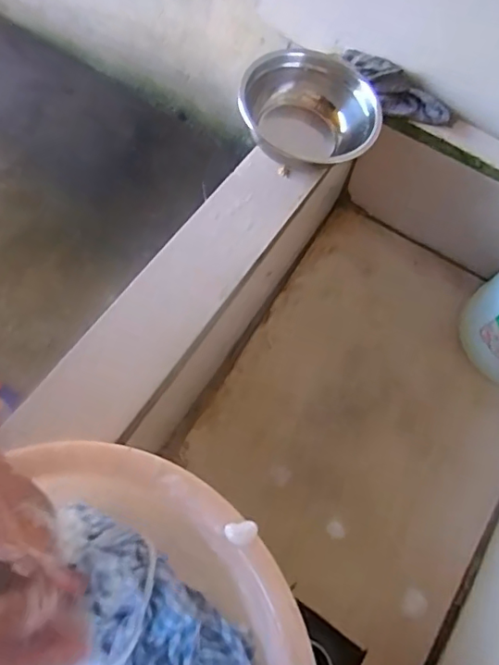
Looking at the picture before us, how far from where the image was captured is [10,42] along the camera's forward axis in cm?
123.1

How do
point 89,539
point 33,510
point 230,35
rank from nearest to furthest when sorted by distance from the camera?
point 33,510
point 89,539
point 230,35

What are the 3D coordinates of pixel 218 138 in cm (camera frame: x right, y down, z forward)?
(-7.1, -45.0, 117.3)

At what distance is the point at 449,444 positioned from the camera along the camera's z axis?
85.6 cm

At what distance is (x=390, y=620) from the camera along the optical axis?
790 mm

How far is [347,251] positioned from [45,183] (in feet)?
2.142

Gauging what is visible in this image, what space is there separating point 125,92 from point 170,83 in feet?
0.448

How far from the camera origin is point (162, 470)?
1.524 feet

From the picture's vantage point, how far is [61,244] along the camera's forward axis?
1064 millimetres

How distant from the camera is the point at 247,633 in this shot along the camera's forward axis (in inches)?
19.01

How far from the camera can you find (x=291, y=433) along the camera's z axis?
851 millimetres

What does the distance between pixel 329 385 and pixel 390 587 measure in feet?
0.886

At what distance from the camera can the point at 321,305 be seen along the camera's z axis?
0.913m

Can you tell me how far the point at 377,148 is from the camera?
85.8 cm

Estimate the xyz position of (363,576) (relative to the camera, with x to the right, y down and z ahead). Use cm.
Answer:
(14.7, 31.1, 80.2)

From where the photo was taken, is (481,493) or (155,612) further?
(481,493)

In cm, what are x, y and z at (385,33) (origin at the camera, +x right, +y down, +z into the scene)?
(21.5, -47.7, 80.4)

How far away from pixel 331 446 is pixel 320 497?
0.232 ft

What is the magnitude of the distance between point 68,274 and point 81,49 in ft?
1.879

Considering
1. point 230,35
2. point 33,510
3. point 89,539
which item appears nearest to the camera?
point 33,510

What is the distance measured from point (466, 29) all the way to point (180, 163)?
61.7cm

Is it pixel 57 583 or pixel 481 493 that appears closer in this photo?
pixel 57 583

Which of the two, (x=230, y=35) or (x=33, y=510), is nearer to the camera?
(x=33, y=510)
